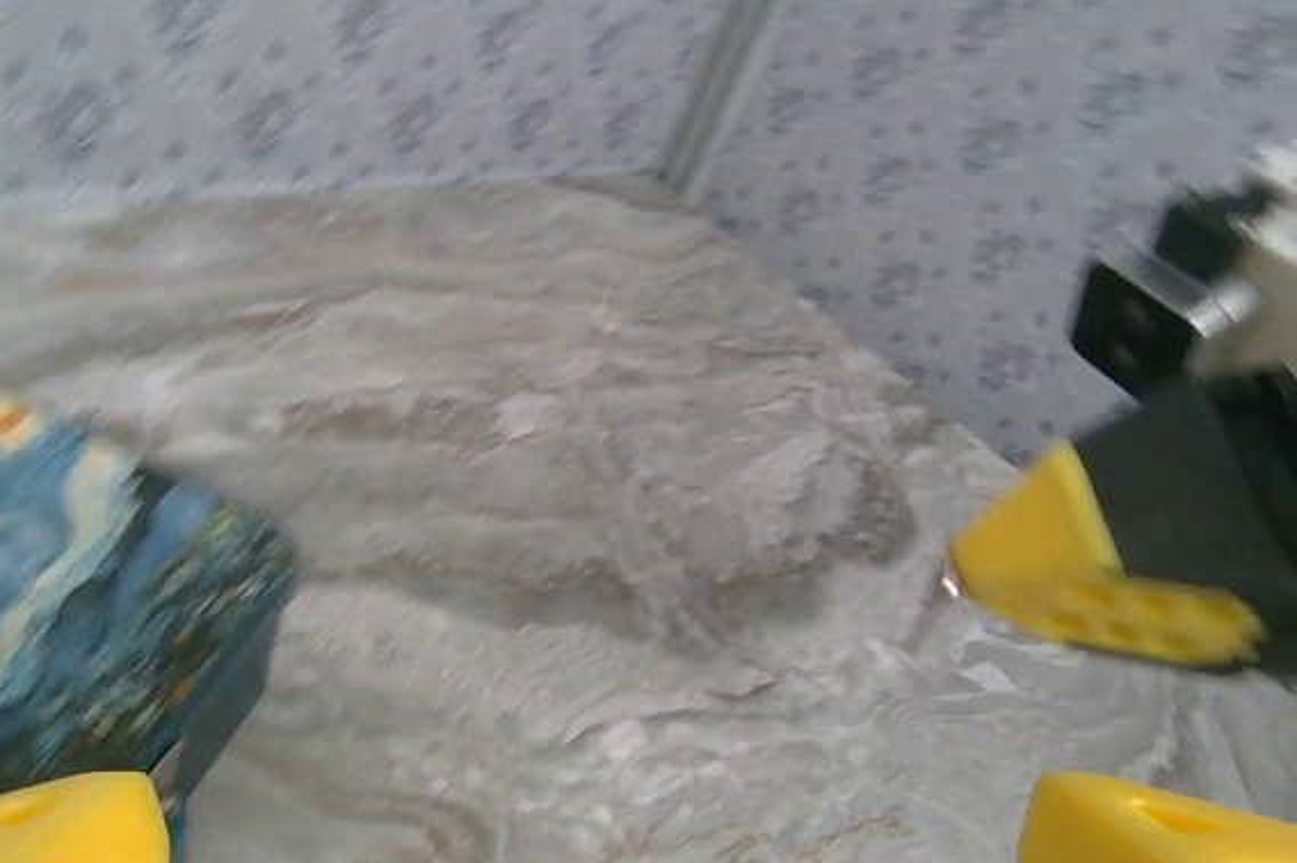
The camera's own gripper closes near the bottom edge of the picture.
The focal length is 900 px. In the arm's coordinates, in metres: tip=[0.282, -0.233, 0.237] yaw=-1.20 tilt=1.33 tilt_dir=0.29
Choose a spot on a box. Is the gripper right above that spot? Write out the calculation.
Box: pixel (55, 610)
Going straight down, the gripper lands: below the picture
Gap right in the picture: about -0.107 m
Gap up in the picture: about 0.117 m
Picture right, in the arm's axes = (cos(yaw), sin(yaw)) = (cos(-1.20), sin(-1.20)) = (0.362, -0.932)
Picture up, in the arm's axes = (-sin(yaw), cos(yaw)) = (0.932, 0.362)
Move = gap right * picture right + gap up * picture up = -0.107 * (0.362, -0.932) + 0.117 * (0.932, 0.362) = (0.070, 0.142) m
Target = tip + move = (0.282, -0.233) + (0.070, 0.142) = (0.352, -0.091) m
Distance to move = sqrt(0.070^2 + 0.142^2) = 0.158 m
Lined up (within 0.02 m)? 0.158 >= 0.02, so no
